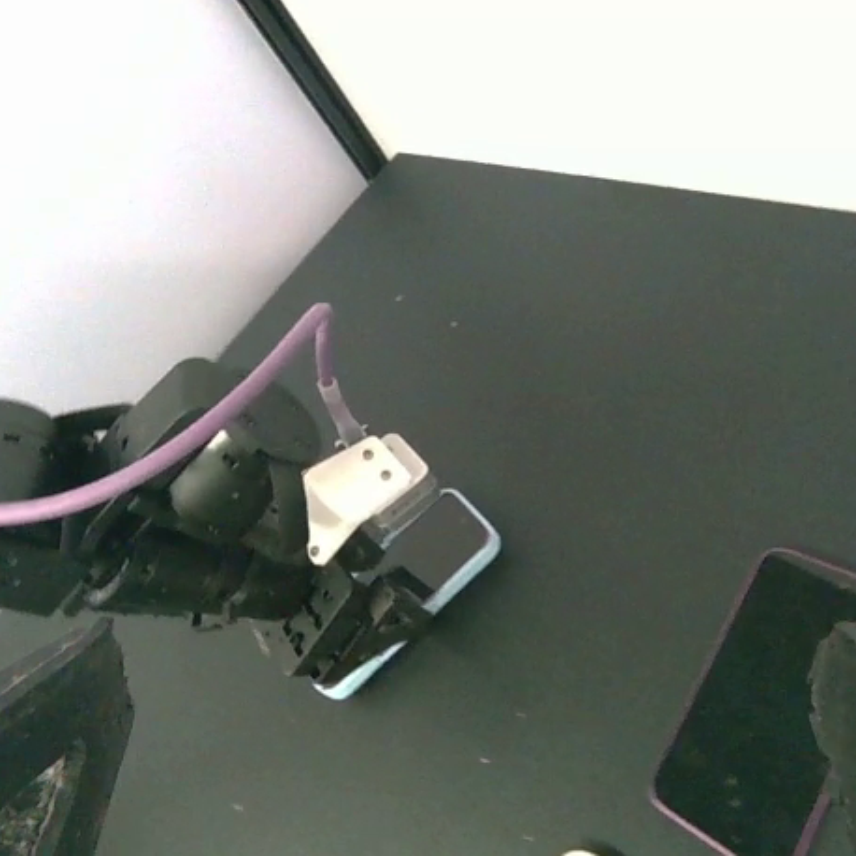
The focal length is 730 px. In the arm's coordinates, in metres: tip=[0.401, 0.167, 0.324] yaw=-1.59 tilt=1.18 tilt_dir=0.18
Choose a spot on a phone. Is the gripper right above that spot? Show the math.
Phone: pixel (742, 772)
Going straight down, the gripper lands: below the image
Offset right in the image: about -0.004 m
Offset up in the image: about 0.051 m
Image right, in the arm's axes = (cos(yaw), sin(yaw)) = (cos(-1.59), sin(-1.59)) = (-0.019, -1.000)
Image up, in the arm's axes = (-sin(yaw), cos(yaw)) = (1.000, -0.019)
Move = offset right * image right + offset up * image up = -0.004 * (-0.019, -1.000) + 0.051 * (1.000, -0.019) = (0.051, 0.003) m
New position = tip + move = (0.401, 0.167) + (0.051, 0.003) = (0.452, 0.170) m
Length of the move = sqrt(0.051^2 + 0.003^2) = 0.051 m
Lined up (within 0.02 m)? 0.051 >= 0.02, so no
